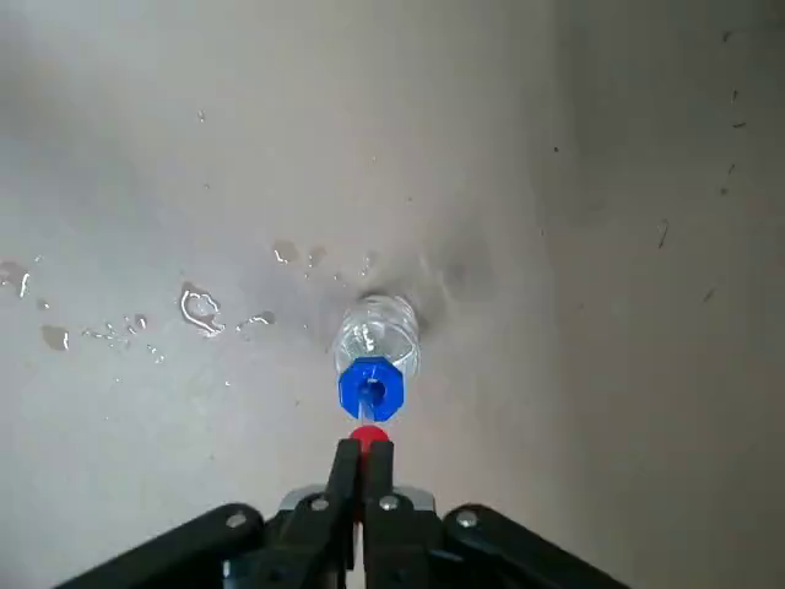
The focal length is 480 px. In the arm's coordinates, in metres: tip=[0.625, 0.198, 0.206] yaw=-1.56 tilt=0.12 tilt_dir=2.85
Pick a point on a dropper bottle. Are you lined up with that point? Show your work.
Dropper bottle: at (374, 351)
Where the gripper would land: (387, 341)
Gap right in the image ≈ -0.007 m
Gap up in the image ≈ -0.004 m
Image right, in the arm's axes = (cos(yaw), sin(yaw)) = (cos(-1.56), sin(-1.56)) = (0.011, -1.000)
Image up, in the arm's axes = (-sin(yaw), cos(yaw)) = (1.000, 0.011)
Move = gap right × image right + gap up × image up = -0.007 × (0.011, -1.000) + (-0.004) × (1.000, 0.011) = (-0.004, 0.007) m
New position = tip + move = (0.625, 0.198) + (-0.004, 0.007) = (0.621, 0.205) m
Distance to move = √((-0.004)² + 0.007²) = 0.008 m
Lined up (within 0.02 m)? 0.008 < 0.02, so yes
